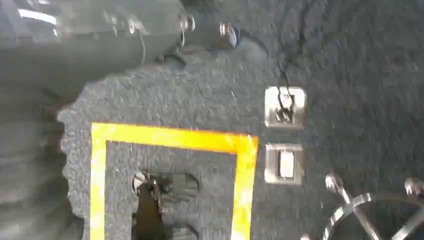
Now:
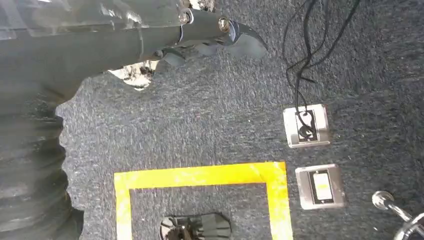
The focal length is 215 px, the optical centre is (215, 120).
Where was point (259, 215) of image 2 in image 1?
[226, 181]
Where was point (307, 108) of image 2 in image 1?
[289, 92]
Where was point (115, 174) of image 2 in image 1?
[93, 124]
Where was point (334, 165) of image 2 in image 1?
[301, 148]
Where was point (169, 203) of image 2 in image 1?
[144, 159]
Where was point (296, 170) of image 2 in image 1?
[266, 147]
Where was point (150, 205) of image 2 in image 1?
[125, 158]
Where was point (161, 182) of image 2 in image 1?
[139, 138]
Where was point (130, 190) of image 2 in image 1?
[107, 141]
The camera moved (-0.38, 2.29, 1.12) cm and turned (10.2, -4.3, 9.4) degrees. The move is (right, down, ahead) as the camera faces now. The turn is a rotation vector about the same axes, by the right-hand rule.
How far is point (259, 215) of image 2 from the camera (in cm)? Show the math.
Match in image 1: (226, 181)
Lens distortion: small
Corrected for the turn = (226, 181) rotated by (-10.2, 4.3, -9.4) degrees = (258, 221)
Disparity in y = 221 - 215 = 6 px, too small to triangulate
Estimated depth ≈ 62.9 cm
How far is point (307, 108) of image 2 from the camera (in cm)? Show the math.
Match in image 1: (289, 92)
Lens distortion: small
Corrected for the turn = (289, 92) rotated by (-10.2, 4.3, -9.4) degrees = (304, 117)
Disparity in y = 117 - 108 = 9 px, too small to triangulate
Estimated depth ≈ 61.7 cm
